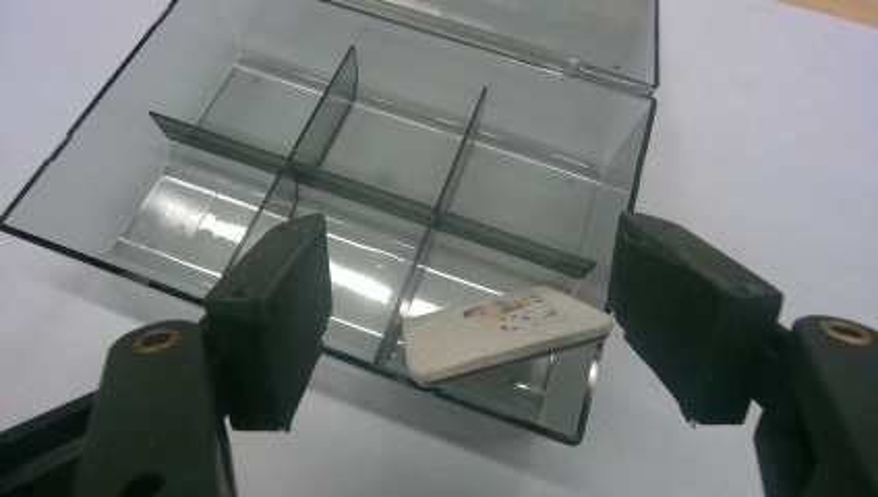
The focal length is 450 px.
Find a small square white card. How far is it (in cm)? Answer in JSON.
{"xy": [464, 338], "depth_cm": 13.1}
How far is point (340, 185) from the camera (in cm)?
17.7
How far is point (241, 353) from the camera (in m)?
0.069
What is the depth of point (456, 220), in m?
0.168
